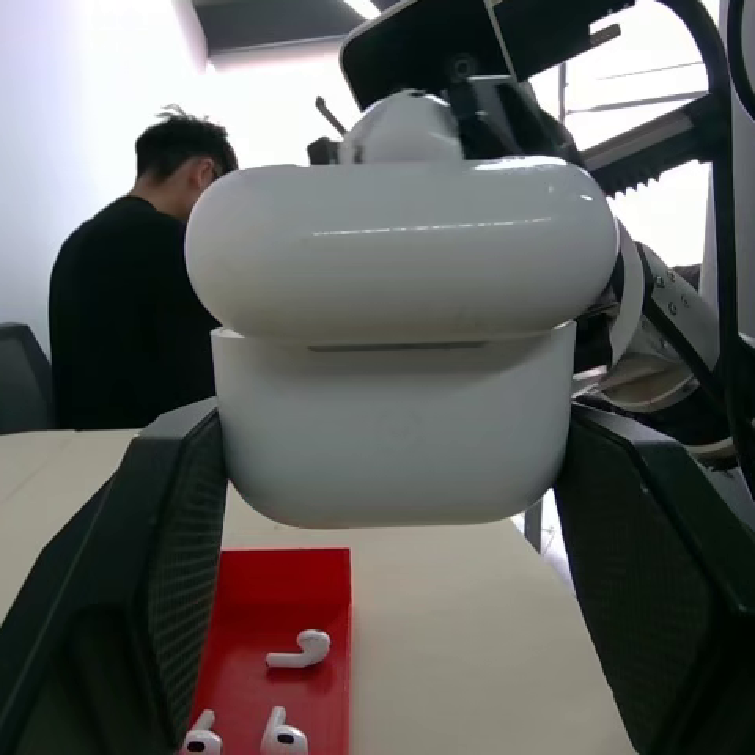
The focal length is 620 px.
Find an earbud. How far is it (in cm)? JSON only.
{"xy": [315, 644], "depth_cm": 30.2}
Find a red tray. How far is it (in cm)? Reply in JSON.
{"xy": [235, 675], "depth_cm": 30.0}
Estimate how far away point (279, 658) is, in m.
0.304
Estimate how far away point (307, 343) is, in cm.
7.8
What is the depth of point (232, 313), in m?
0.076
